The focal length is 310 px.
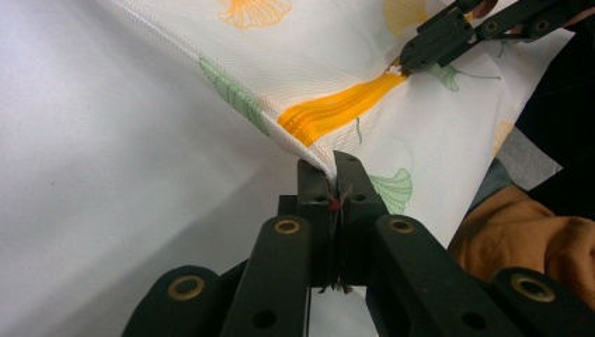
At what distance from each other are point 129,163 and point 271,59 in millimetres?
90

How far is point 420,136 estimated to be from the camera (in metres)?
0.18

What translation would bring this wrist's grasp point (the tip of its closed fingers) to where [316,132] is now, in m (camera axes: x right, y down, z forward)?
(0.000, -0.025, 0.035)

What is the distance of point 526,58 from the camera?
10.05 inches

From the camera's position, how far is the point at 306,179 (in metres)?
0.10

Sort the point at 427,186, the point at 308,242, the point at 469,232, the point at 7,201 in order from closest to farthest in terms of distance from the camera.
the point at 308,242 < the point at 7,201 < the point at 427,186 < the point at 469,232

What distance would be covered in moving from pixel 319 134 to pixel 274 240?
0.294 ft

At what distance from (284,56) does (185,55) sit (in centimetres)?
6.7

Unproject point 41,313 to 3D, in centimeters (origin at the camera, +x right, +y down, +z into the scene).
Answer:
(-7.8, 4.4, 9.2)

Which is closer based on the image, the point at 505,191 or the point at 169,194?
the point at 169,194

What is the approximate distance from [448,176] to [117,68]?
0.18m

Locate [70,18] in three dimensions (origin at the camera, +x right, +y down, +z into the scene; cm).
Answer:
(-9.3, -6.1, 12.3)

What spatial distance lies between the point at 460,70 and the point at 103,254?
24.3 centimetres

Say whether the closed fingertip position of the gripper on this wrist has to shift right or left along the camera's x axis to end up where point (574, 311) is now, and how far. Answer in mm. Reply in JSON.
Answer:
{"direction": "right", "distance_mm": 36}

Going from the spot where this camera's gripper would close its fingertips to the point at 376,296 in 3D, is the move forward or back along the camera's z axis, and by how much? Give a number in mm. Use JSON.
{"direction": "back", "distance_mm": 41}

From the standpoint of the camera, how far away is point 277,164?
5.47 inches

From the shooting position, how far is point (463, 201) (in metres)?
0.18

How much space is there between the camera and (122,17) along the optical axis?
0.11 metres

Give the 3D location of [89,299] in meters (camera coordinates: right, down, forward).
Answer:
(-0.067, 0.042, 0.098)

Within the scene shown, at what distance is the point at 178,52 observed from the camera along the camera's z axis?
117 millimetres

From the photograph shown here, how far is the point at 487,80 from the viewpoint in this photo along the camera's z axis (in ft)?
0.76

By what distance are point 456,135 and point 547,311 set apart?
0.16 metres

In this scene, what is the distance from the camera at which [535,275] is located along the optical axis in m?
0.06

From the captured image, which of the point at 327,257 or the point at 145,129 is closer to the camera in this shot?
the point at 327,257

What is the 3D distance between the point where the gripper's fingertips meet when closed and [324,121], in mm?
53

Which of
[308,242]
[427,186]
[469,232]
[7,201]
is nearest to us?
[308,242]

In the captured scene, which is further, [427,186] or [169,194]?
[427,186]
